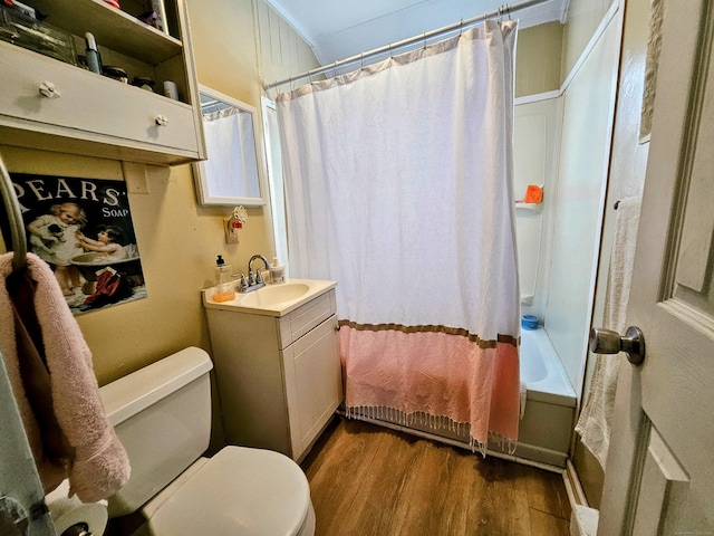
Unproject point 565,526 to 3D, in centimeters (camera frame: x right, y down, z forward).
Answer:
(84, 104, 112)

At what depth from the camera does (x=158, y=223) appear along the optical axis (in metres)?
1.13

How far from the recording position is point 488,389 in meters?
1.29

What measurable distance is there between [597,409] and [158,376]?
1431 mm

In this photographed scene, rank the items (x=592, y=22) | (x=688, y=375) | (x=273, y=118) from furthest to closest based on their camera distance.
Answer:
(x=273, y=118) → (x=592, y=22) → (x=688, y=375)

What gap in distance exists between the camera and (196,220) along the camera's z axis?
50.4 inches

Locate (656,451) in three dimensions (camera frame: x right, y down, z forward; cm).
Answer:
(47, 29, 43)

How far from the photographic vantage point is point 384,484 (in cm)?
133

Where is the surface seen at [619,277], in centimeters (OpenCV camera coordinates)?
(78, 3, 82)

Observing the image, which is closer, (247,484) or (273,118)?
(247,484)

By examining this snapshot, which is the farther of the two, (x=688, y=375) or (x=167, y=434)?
(x=167, y=434)

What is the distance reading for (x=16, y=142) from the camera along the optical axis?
76cm

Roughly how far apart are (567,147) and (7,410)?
2.23 meters

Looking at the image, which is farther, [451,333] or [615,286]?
[451,333]

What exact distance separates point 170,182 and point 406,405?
158 cm

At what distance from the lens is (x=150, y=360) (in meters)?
1.10

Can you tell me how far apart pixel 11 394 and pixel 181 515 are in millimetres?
860

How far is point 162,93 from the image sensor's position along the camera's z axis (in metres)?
1.05

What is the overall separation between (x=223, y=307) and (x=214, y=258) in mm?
272

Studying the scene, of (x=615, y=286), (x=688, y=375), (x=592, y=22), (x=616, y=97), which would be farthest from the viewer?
(x=592, y=22)

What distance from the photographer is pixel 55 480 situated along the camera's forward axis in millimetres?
443

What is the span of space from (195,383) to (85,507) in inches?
20.4

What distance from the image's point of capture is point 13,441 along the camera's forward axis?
272 mm
